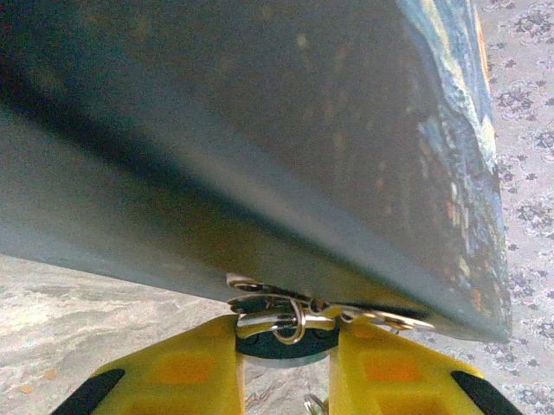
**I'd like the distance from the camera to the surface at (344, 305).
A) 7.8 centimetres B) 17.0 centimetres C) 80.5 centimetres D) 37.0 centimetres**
A) 7.8 centimetres

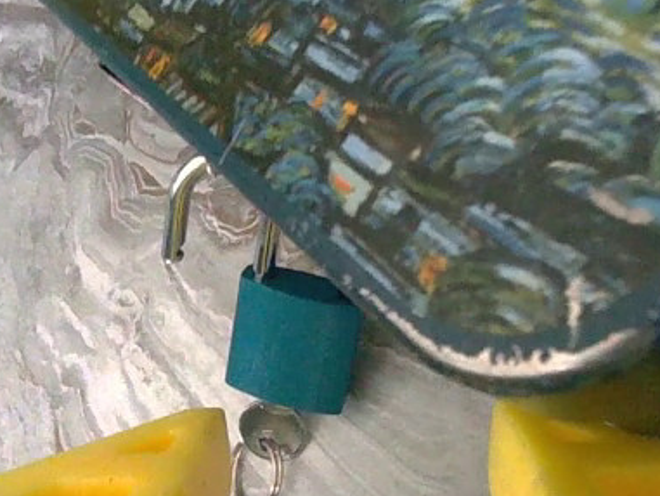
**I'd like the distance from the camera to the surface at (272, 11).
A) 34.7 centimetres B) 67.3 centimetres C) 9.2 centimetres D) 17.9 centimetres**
C) 9.2 centimetres

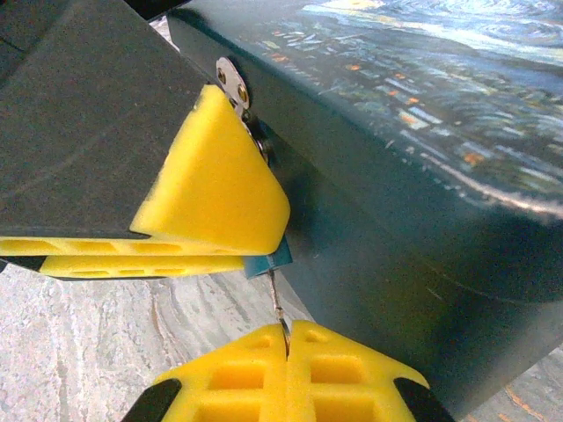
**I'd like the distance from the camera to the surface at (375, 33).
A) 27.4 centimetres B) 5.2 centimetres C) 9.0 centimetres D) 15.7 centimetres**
C) 9.0 centimetres

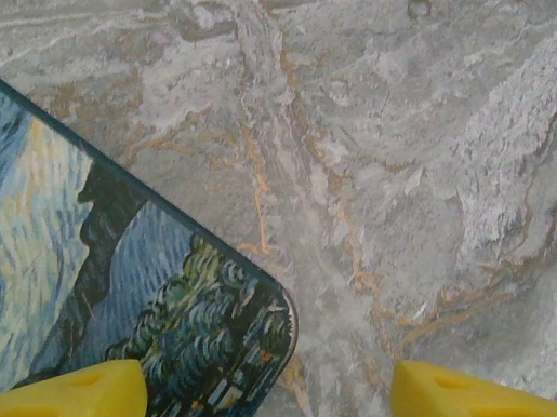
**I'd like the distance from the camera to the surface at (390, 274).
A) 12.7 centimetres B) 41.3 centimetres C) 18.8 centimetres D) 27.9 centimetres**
C) 18.8 centimetres

